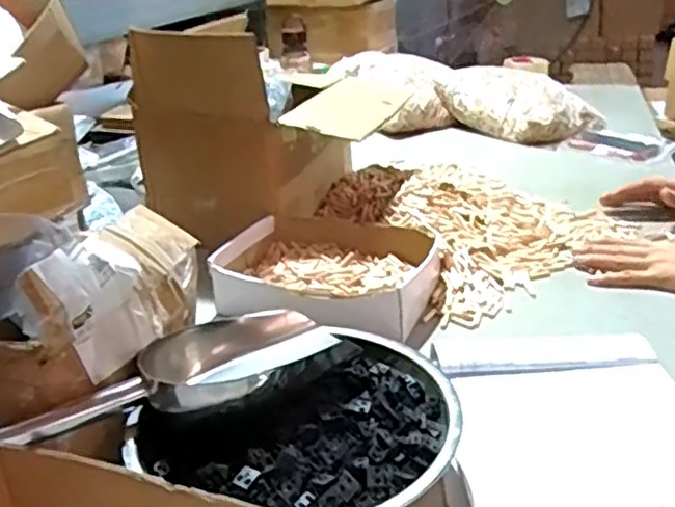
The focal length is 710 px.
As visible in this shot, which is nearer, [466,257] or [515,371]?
[515,371]

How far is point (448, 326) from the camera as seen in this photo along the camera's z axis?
77.6cm

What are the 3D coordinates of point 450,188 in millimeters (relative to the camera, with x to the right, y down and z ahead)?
(161, -93, 1007)

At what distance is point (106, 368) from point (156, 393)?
44mm

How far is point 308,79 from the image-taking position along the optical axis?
1020 millimetres

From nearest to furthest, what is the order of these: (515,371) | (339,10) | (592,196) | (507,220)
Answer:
(515,371) < (507,220) < (592,196) < (339,10)

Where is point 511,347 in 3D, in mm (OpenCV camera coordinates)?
(179, 97, 728)

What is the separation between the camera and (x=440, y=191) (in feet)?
3.264

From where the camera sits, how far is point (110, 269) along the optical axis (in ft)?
1.743

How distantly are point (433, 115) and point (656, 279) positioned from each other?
73.3 cm

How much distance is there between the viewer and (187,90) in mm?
888

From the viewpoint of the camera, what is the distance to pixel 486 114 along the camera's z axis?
141.7cm

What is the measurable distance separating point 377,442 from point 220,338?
175mm

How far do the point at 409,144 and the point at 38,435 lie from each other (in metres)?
1.053

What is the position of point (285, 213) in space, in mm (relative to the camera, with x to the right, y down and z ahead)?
(-70, -54, 947)

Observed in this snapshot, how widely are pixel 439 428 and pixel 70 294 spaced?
0.939 ft

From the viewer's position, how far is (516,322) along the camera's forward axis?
30.75 inches

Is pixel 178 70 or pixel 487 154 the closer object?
pixel 178 70

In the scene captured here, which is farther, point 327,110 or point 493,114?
point 493,114

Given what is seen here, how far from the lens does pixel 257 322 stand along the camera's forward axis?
2.024 feet

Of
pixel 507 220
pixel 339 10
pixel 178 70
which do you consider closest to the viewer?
pixel 178 70

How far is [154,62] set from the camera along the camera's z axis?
2.866 feet

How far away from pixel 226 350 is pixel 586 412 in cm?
31.7
